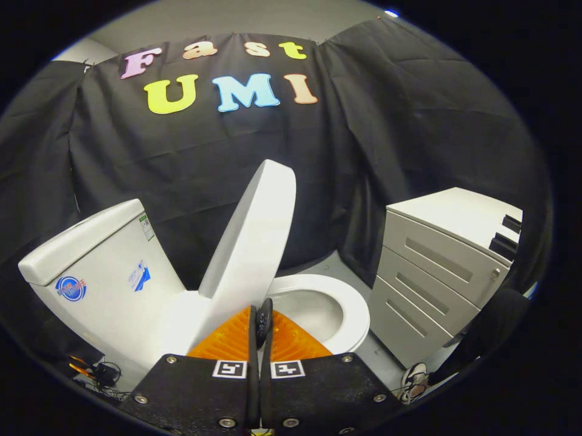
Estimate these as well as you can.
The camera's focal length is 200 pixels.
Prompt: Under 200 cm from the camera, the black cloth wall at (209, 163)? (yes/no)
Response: Yes.

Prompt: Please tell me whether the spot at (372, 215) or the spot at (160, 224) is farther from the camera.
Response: The spot at (372, 215).

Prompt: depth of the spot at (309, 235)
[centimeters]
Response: 128.7 cm.

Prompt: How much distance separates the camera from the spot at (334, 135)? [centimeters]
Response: 119.9 cm.

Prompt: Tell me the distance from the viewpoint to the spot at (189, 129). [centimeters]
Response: 85.9 cm.

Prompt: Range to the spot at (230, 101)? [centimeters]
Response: 91.7 cm.

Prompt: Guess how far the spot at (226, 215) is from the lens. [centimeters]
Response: 103.5 cm.

